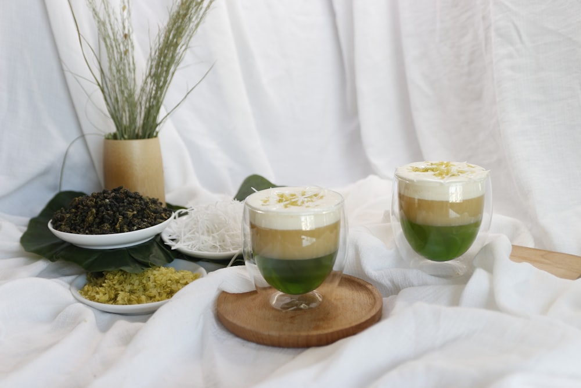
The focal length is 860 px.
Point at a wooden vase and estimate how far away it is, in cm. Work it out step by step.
Location: (135, 166)
Edges: (103, 146), (164, 185)
Apparent size = √((164 - 103)² + (185 - 146)²) = 72 px
Real size ≈ 9.0 cm
Depth = focal length · real size / apparent size = 860 · 9.0 / 72 = 107.5 cm
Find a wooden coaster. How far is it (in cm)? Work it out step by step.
Location: (302, 323)
Edges: (222, 323), (381, 309)
Apparent size = √((381 - 222)² + (323 - 309)²) = 160 px
Real size ≈ 14.3 cm
Depth = focal length · real size / apparent size = 860 · 14.3 / 160 = 76.9 cm
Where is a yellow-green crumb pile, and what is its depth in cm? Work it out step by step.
Location: (136, 285)
Edges: (79, 291), (198, 277)
Apparent size = √((198 - 79)² + (291 - 277)²) = 120 px
Real size ≈ 12.4 cm
Depth = focal length · real size / apparent size = 860 · 12.4 / 120 = 88.9 cm
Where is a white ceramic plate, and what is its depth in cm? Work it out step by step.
Location: (132, 308)
Edges: (77, 299), (206, 274)
Apparent size = √((206 - 77)² + (299 - 274)²) = 131 px
Real size ≈ 13.0 cm
Depth = focal length · real size / apparent size = 860 · 13.0 / 131 = 85.3 cm
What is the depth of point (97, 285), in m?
0.895
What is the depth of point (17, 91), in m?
1.096
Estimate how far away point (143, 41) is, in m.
1.185
